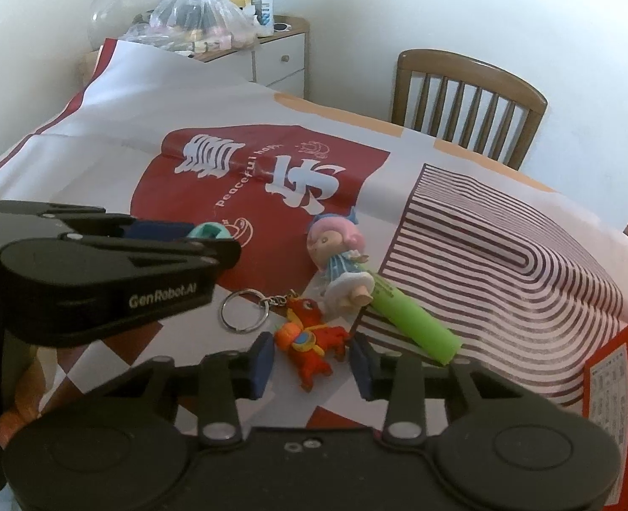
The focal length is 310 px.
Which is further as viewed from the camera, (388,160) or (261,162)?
(388,160)

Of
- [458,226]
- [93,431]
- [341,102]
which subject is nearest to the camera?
[93,431]

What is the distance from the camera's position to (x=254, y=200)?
0.25m

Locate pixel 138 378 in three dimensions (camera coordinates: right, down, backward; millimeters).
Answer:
(-49, 34, -73)

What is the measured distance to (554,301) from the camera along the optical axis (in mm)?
185

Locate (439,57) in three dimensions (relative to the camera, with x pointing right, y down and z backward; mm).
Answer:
(350, -560, -708)

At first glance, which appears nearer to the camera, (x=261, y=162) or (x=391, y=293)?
(x=391, y=293)

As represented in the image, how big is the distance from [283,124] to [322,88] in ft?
2.60

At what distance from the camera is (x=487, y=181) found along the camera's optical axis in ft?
0.95

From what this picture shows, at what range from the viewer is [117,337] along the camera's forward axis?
162 mm

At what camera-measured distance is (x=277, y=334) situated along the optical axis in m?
0.17

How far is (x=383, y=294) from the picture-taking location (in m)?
0.18

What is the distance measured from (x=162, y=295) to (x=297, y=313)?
0.09 m

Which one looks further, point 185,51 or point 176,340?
point 185,51

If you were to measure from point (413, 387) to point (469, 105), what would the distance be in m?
1.00

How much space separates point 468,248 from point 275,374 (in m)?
0.16

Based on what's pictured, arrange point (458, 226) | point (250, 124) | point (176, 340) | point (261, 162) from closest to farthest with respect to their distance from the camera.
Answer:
point (176, 340) → point (458, 226) → point (261, 162) → point (250, 124)

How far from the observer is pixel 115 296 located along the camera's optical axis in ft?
0.25

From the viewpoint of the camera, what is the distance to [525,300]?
18.7 cm

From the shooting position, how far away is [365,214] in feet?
0.78

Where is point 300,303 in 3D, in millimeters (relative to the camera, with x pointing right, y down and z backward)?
(-8, 28, -180)

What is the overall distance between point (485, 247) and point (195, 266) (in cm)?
20.1

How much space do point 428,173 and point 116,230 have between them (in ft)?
0.90
